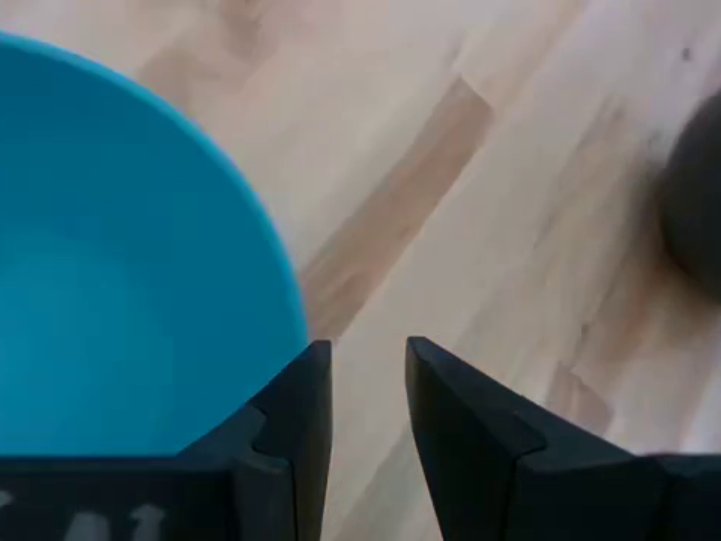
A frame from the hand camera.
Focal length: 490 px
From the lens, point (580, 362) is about 24 cm away.
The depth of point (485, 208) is 24 cm.
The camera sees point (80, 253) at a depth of 15 cm.
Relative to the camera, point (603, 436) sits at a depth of 23 cm.
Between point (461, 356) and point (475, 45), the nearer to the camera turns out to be point (461, 356).
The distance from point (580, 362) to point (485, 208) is 9 cm.
